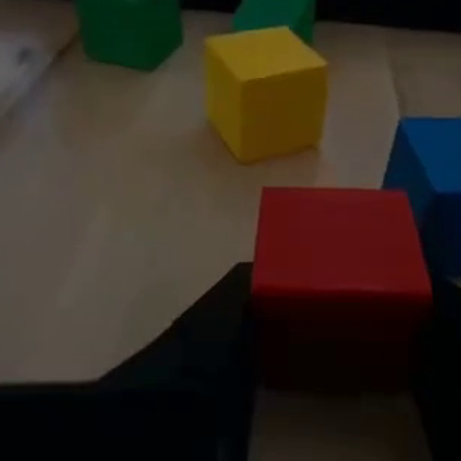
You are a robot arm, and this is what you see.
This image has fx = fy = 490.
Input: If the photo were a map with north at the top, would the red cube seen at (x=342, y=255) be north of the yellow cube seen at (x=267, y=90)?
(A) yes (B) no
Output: B
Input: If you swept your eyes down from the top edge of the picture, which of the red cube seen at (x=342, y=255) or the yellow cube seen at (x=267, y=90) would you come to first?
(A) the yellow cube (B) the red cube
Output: A
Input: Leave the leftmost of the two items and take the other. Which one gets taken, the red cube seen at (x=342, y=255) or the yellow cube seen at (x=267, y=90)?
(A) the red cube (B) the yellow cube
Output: A
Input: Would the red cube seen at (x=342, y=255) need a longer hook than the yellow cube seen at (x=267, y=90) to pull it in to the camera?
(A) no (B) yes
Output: A
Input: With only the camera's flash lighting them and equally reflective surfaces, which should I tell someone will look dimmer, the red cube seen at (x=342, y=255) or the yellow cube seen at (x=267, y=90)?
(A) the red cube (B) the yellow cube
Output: B
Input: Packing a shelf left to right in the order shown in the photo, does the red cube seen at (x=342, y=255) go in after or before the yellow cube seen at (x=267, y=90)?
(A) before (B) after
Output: B
